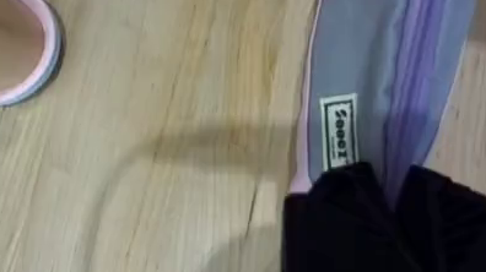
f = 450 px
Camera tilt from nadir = 11°
